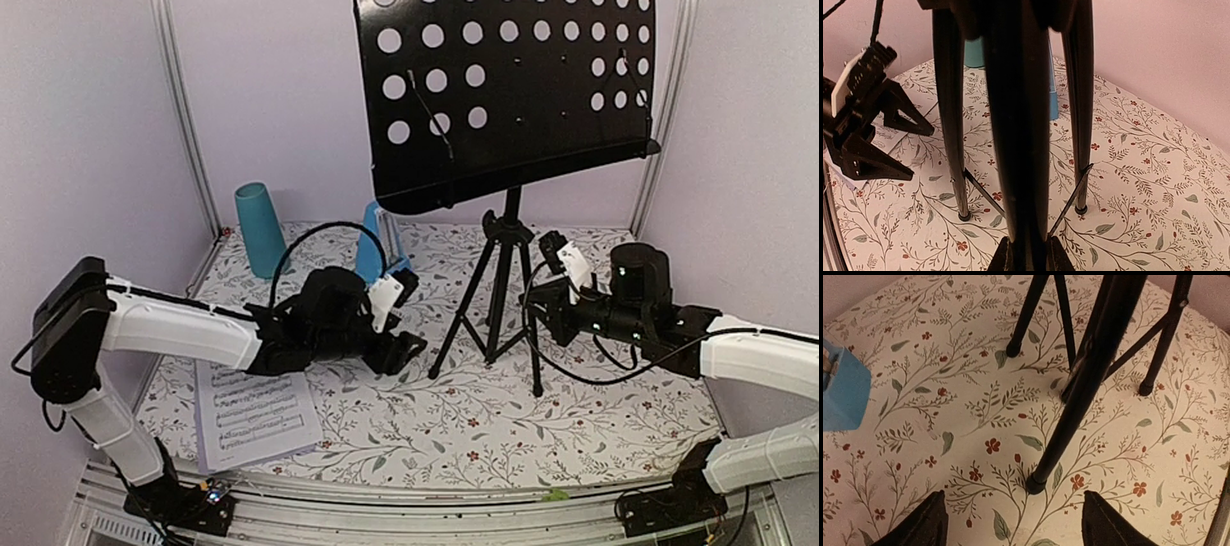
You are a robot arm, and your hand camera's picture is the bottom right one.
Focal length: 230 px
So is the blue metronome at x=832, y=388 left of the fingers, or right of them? left
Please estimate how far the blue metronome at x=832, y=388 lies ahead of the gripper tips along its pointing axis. 4.5in
